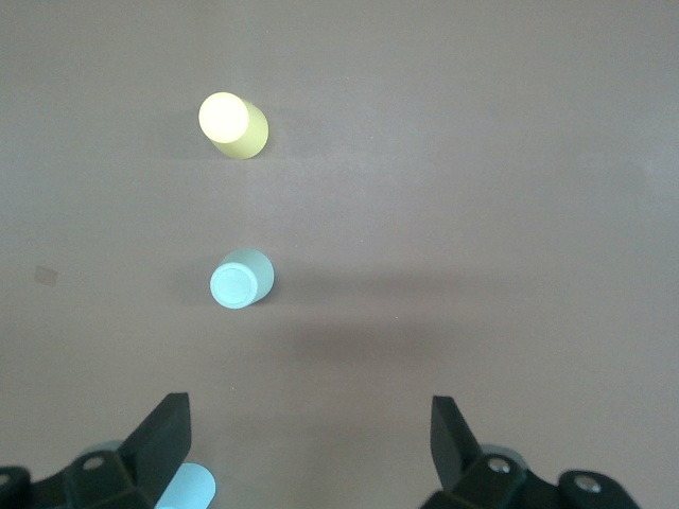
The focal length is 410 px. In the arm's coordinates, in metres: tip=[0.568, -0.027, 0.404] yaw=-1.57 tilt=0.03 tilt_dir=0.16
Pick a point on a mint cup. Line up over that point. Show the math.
Mint cup: pixel (241, 281)
Going straight down, the gripper lands at: (332, 273)
Offset right in the picture: about -0.107 m
Offset up in the picture: about 0.002 m
Picture right, in the arm's axes = (cos(yaw), sin(yaw)) = (cos(-1.57), sin(-1.57)) = (0.001, -1.000)
Picture up, in the arm's axes = (-sin(yaw), cos(yaw)) = (1.000, 0.001)
Move = offset right * picture right + offset up * picture up = -0.107 * (0.001, -1.000) + 0.002 * (1.000, 0.001) = (0.002, 0.107) m
Goal = tip + move = (0.568, -0.027) + (0.002, 0.107) = (0.570, 0.080) m
Length of the move = sqrt(0.002^2 + 0.107^2) = 0.107 m
Already lined up (within 0.02 m)? 0.107 >= 0.02, so no
